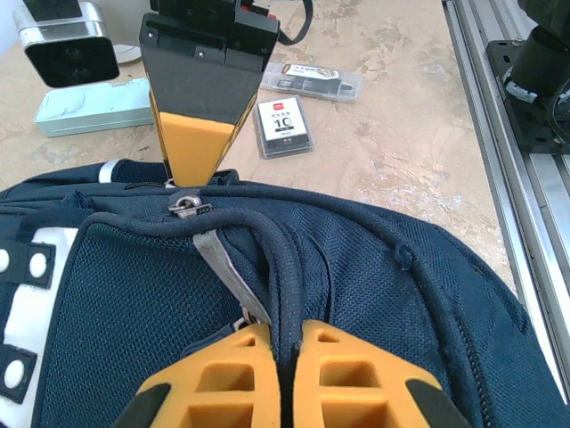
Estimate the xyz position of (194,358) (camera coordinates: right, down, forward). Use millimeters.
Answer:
(-18, 31, 72)

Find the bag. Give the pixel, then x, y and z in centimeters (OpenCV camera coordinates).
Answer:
(383, 267), at (3.1, 1.7, 10.4)

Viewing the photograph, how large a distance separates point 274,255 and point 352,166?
293mm

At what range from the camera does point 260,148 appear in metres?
0.391

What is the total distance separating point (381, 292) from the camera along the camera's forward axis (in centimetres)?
10.1

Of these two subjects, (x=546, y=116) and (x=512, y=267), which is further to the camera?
(x=546, y=116)

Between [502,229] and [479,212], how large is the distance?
26 mm

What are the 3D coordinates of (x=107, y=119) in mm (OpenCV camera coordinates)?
(-212, -113, 420)

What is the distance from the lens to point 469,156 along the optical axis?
0.359 metres

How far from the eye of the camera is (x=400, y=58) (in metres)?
0.469

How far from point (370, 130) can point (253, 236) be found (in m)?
0.328

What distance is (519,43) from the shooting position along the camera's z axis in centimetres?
45.4

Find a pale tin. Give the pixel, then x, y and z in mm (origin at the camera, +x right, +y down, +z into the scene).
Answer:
[93, 107], at (-229, -127, 420)

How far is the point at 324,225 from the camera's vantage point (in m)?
0.116

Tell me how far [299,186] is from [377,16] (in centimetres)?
35.9

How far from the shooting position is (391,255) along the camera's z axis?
106 mm

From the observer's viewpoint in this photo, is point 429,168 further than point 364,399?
Yes

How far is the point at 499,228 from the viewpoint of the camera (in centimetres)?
30.8

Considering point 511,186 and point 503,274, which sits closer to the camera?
point 503,274
